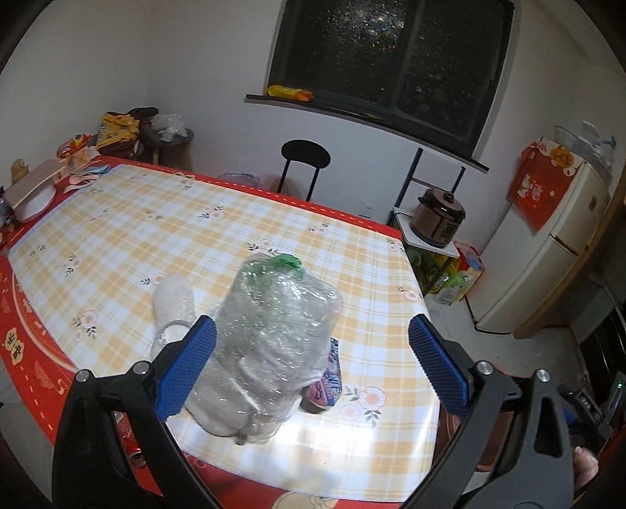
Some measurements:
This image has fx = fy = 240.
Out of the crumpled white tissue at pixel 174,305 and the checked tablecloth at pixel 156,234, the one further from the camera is the checked tablecloth.
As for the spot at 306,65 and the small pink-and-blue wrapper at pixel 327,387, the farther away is the spot at 306,65.
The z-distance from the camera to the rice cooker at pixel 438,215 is 112 cm.
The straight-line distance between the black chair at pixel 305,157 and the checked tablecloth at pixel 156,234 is 81 cm.
